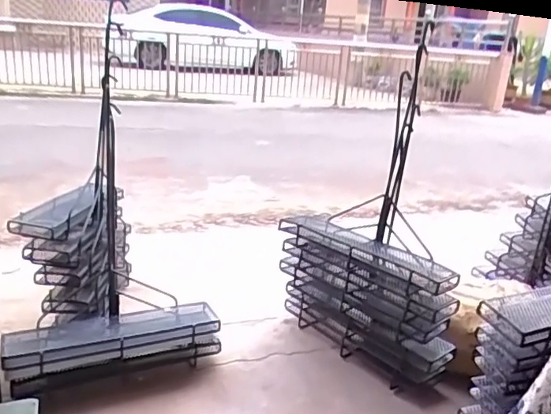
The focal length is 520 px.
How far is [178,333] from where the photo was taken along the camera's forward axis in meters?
1.60

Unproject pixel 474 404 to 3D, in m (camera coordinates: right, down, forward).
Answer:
(0.577, 0.572, 1.501)

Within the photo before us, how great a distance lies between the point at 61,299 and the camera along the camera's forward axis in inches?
69.54

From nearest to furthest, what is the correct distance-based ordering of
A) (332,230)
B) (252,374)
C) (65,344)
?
1. (65,344)
2. (252,374)
3. (332,230)

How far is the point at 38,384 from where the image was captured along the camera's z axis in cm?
145.5

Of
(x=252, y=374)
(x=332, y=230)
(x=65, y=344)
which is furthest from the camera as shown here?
(x=332, y=230)

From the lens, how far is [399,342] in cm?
162.1

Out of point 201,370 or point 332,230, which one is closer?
point 201,370

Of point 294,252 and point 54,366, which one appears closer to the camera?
point 54,366

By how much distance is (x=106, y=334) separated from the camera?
1.53 metres

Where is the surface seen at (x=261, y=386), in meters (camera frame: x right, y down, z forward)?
(-0.043, 0.562, 1.616)

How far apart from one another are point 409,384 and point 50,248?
4.018 feet

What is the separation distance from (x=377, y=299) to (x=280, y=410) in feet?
1.58

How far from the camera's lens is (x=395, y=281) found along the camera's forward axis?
1.67m

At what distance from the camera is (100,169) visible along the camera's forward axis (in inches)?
75.02

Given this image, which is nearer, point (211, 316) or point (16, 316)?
point (211, 316)

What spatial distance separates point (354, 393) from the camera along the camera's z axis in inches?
62.00

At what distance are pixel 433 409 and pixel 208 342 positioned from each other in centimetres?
72.2

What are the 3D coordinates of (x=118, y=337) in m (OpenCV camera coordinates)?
(-0.461, 0.382, 1.512)

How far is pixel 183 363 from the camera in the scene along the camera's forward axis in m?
1.66

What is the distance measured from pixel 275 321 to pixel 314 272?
26.4 cm

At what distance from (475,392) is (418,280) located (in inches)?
13.94

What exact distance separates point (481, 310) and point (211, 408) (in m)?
0.82
